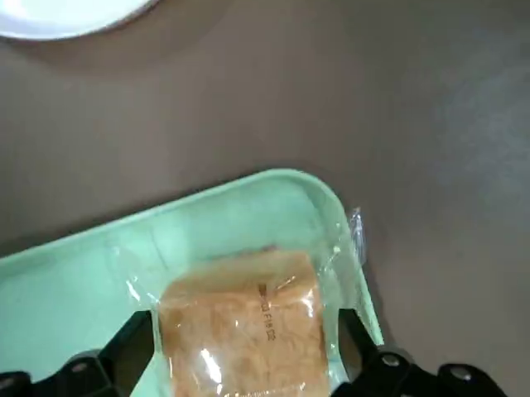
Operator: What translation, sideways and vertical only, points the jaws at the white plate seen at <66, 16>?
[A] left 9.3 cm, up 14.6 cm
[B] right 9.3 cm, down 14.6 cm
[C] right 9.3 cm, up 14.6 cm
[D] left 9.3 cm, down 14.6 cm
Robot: [A] left 9.3 cm, up 14.6 cm
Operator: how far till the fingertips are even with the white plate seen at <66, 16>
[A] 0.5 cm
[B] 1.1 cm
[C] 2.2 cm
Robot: [C] 2.2 cm
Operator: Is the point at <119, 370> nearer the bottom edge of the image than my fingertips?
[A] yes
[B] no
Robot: [A] yes
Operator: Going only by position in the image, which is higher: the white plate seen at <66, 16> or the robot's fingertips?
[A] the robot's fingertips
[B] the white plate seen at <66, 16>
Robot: [B] the white plate seen at <66, 16>
